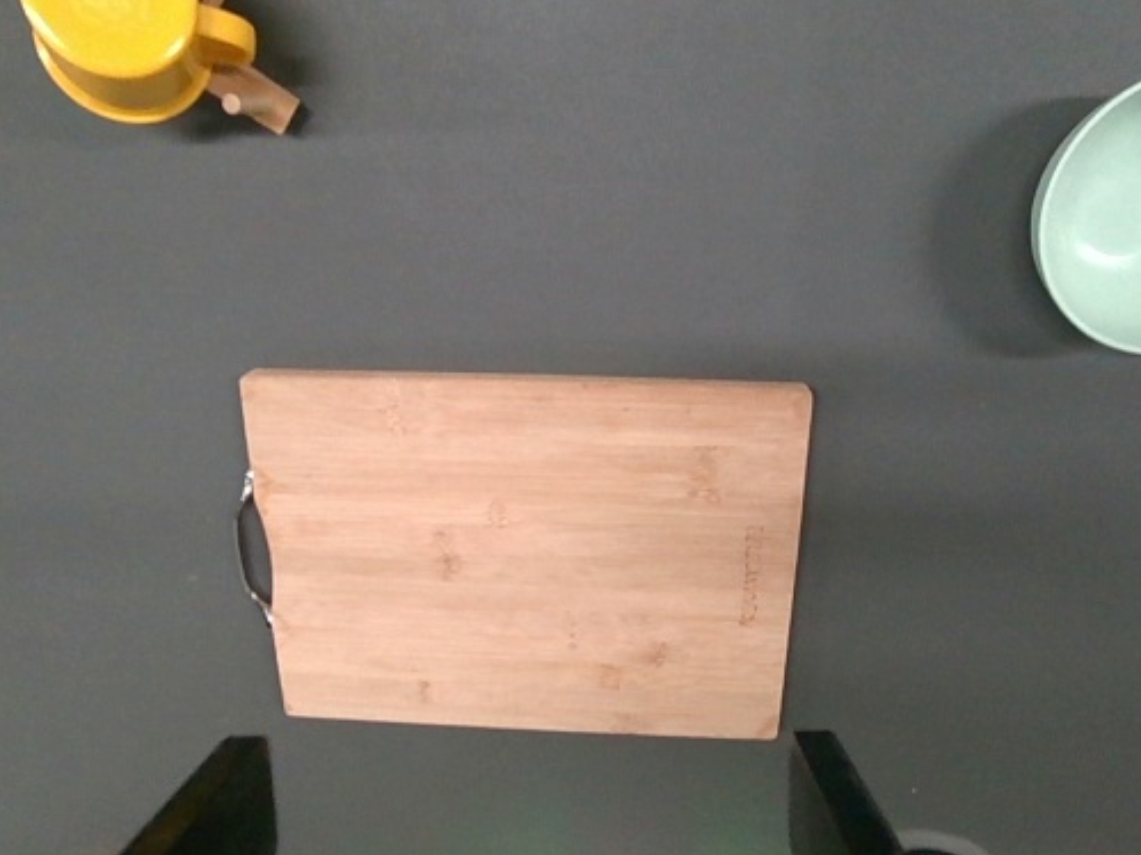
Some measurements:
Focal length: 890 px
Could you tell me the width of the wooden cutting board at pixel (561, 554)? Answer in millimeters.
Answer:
323
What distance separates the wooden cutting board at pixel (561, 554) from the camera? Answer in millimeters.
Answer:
540
